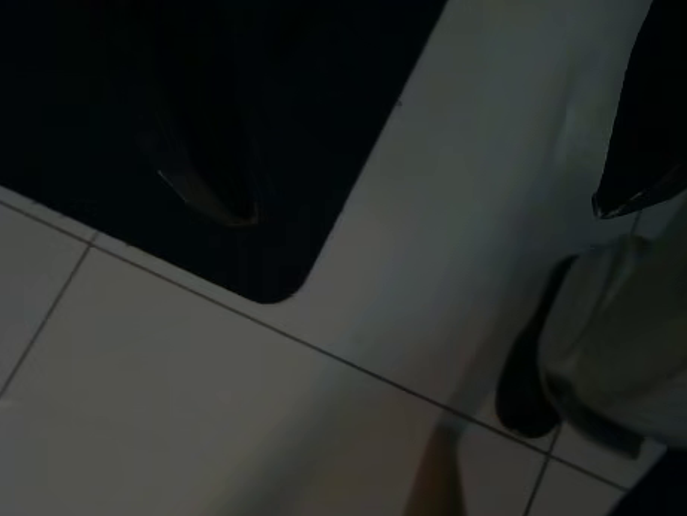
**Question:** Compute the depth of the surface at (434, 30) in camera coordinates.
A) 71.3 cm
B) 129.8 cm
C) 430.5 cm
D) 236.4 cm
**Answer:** A

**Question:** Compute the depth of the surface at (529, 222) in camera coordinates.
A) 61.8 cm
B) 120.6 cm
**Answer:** A

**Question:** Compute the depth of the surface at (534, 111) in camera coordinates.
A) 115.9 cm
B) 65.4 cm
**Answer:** B

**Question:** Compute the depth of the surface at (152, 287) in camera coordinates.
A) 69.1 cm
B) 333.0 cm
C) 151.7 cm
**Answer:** A

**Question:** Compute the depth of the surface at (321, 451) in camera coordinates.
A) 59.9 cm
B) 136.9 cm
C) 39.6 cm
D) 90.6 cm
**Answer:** A

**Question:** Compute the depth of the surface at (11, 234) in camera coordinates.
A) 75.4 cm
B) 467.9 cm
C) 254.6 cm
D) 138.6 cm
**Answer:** A

